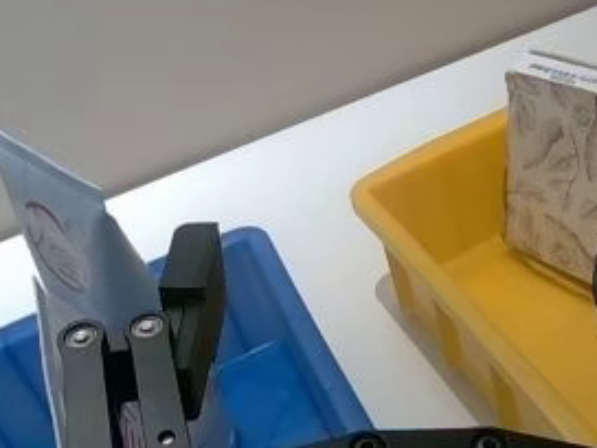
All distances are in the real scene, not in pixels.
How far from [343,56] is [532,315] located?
0.268 metres

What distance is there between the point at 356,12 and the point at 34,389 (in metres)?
0.329

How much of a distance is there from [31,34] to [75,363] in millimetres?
403

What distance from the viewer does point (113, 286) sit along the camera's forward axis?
29.6cm

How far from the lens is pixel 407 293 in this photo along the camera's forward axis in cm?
44.4

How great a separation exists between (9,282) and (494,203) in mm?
299

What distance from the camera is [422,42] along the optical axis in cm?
63.7

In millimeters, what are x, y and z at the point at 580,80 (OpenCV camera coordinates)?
(127, -65, 376)

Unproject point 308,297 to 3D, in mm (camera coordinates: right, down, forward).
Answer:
(6, 39, 476)

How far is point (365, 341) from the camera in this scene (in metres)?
0.444

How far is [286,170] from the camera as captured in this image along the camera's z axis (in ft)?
1.919

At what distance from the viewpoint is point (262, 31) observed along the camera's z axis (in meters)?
0.578

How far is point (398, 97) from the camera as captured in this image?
632mm

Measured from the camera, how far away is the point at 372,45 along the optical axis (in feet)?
2.032

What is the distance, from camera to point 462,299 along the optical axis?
35.1 centimetres

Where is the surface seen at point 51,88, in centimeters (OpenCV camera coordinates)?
(-15.0, -8.3, 53.7)

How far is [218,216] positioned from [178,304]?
1.276 ft
